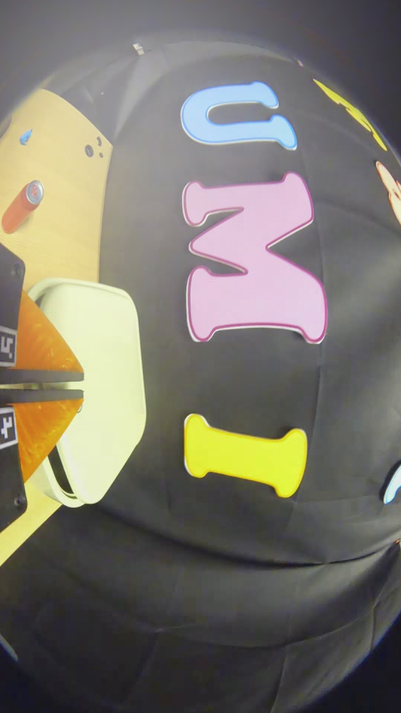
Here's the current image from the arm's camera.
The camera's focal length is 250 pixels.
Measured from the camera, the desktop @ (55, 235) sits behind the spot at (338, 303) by 5.7 centimeters.
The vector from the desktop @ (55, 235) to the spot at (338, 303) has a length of 72.0 centimeters.
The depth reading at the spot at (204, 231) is 44.4 centimeters.
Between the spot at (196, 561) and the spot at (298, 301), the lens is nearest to the spot at (298, 301).
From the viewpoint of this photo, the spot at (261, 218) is 39.7 centimeters away.
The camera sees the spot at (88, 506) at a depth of 63.4 centimeters.
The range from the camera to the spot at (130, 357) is 29.3 centimeters.
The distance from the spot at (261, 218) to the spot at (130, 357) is 37.6 centimeters.
